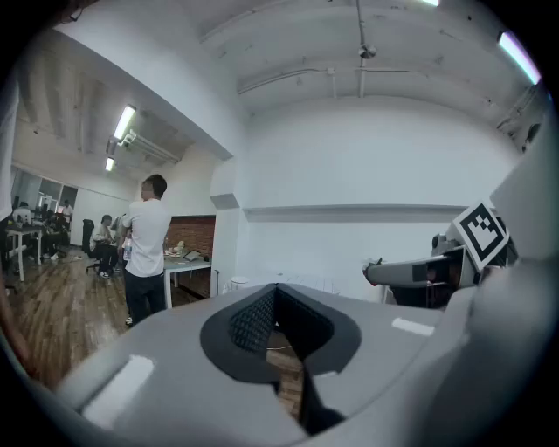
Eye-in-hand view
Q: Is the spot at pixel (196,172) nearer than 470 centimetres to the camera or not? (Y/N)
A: Y
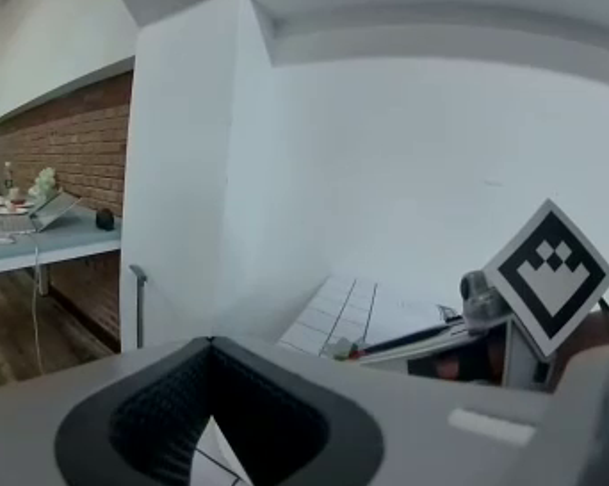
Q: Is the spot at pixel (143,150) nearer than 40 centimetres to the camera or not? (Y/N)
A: N
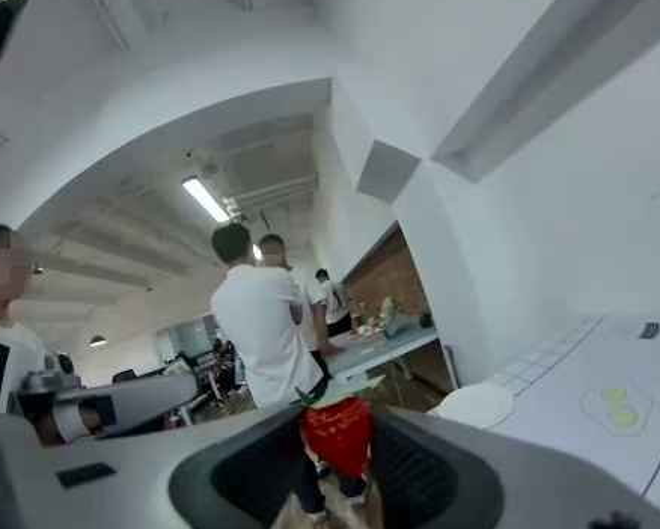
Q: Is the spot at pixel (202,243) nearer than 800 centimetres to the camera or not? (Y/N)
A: Y
